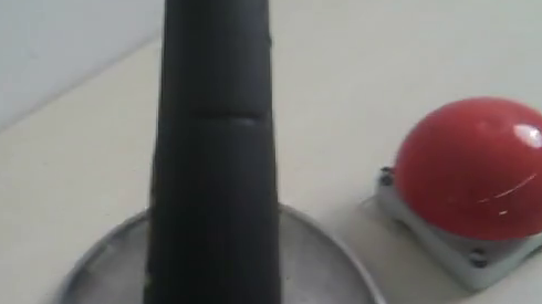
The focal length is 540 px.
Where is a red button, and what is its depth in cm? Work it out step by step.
Location: (478, 166)
Edge pixels: (477, 98), (477, 238)
Size in pixels = 238 - 98 = 140 px
True size ≈ 7.6 cm
Depth = focal length × true size / size in pixels = 540 × 7.6 / 140 = 29.3 cm
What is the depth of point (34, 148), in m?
0.465
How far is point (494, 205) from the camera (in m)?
0.279
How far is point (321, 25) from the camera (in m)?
0.475
